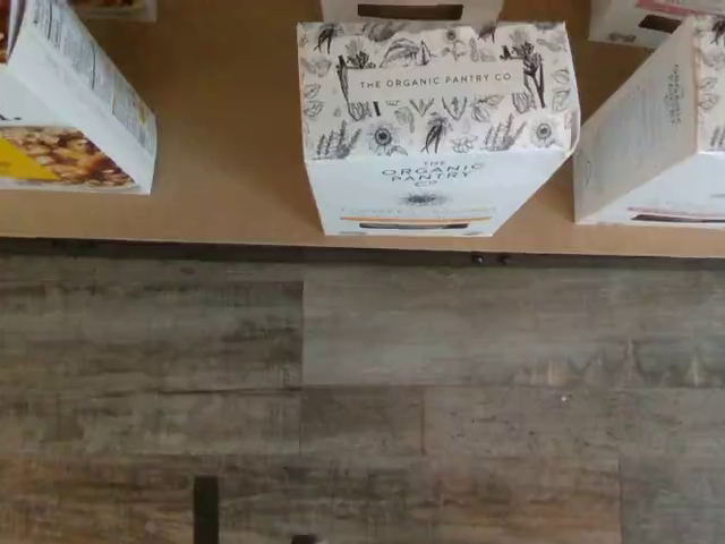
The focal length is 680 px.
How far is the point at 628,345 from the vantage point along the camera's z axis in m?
0.545

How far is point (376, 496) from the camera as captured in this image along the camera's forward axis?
52.6 cm

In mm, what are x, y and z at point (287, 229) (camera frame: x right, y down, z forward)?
(-60, -39, 479)

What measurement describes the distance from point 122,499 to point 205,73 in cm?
32.4

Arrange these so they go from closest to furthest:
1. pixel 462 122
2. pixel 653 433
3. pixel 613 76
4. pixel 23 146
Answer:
pixel 462 122, pixel 23 146, pixel 613 76, pixel 653 433

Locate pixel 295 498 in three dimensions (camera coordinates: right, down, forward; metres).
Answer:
(-0.059, 0.164, 0.525)

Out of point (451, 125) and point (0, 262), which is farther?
point (0, 262)

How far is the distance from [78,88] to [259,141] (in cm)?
15.4

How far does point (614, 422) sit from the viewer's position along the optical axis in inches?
21.09

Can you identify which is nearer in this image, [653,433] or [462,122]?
[462,122]

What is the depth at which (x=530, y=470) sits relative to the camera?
1.738 ft

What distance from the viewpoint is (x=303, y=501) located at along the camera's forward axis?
525 mm

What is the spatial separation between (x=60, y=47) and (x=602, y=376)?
43.4 cm

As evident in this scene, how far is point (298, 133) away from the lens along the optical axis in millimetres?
487

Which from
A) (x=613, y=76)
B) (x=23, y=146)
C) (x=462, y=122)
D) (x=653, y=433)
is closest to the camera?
(x=462, y=122)

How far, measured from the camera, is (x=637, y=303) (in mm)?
550

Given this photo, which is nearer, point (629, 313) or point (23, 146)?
point (23, 146)

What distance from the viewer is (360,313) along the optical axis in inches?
21.48

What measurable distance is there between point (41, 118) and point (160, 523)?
0.320m

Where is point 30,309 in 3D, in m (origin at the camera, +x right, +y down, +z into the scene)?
(-0.269, 0.020, 0.542)

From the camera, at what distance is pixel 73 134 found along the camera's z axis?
361 millimetres

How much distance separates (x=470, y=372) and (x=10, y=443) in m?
0.360

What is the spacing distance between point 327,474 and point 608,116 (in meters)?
0.325
